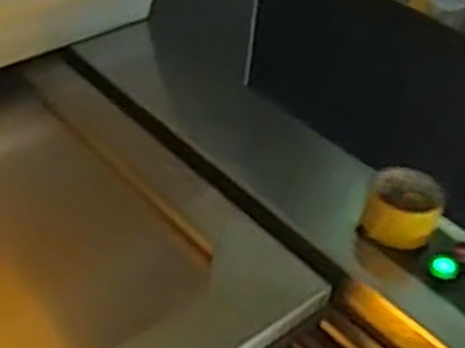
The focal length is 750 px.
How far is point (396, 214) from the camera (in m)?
0.853
